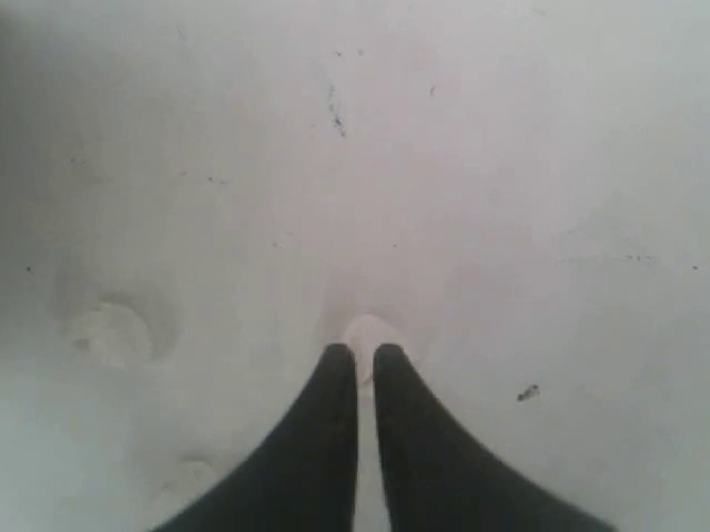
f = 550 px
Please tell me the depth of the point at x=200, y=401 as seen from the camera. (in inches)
6.4

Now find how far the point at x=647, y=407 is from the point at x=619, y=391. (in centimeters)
0.9

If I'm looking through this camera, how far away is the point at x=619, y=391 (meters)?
0.162

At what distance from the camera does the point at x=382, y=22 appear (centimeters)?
17.1

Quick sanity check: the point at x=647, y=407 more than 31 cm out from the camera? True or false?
False.

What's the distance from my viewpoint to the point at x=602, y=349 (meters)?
0.163

